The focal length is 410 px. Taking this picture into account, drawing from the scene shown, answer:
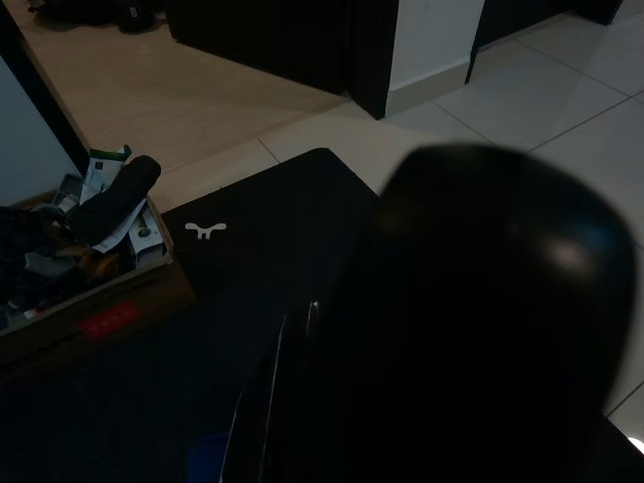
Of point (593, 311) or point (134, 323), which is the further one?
point (134, 323)

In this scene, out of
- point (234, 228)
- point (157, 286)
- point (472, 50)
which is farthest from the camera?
point (472, 50)

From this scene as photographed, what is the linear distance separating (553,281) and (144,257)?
74.6 centimetres

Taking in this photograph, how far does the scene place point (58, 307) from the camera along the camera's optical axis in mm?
624

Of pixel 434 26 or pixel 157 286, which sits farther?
pixel 434 26

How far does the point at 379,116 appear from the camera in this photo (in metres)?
1.287

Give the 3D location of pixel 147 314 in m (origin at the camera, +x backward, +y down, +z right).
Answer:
(-0.762, 0.152, -0.324)

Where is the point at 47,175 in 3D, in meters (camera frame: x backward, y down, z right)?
(-0.780, -0.108, -0.521)

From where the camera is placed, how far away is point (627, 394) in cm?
73.4

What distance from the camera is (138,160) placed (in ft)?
2.549

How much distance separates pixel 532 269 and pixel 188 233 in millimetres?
919

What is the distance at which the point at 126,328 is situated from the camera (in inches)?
29.81

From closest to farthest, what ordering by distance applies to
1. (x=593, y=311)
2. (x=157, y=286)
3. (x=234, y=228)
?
(x=593, y=311)
(x=157, y=286)
(x=234, y=228)

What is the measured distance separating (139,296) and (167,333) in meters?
0.109

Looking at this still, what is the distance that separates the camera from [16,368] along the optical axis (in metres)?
0.666

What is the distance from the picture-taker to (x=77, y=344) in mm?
711

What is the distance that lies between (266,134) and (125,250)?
61.7 centimetres

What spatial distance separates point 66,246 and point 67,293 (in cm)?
8.7

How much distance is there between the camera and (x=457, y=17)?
46.36 inches

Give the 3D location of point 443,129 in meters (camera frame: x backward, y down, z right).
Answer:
(-1.264, -0.317, 0.374)

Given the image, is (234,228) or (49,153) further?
(234,228)

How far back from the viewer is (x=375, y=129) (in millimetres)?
1259

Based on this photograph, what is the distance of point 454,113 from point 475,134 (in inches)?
4.60
